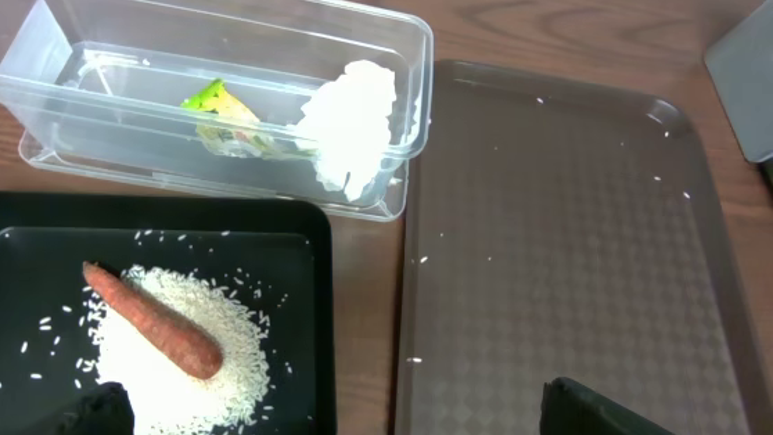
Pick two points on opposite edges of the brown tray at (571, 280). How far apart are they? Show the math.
Real span ≈ 29.7 cm
Opposite edges: (405, 276), (739, 282)
Apparent span = sqrt((739 - 405)^2 + (282 - 276)^2) = 334 px
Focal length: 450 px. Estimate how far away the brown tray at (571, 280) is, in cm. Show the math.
Distance from the camera = focal length * real span / apparent span = 450 * 29.7 / 334 = 40.0 cm
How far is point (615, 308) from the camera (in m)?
0.38
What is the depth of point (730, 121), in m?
0.48
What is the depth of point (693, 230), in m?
0.42
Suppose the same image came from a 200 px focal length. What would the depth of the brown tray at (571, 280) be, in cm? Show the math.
Distance from the camera = focal length * real span / apparent span = 200 * 29.7 / 334 = 17.8 cm
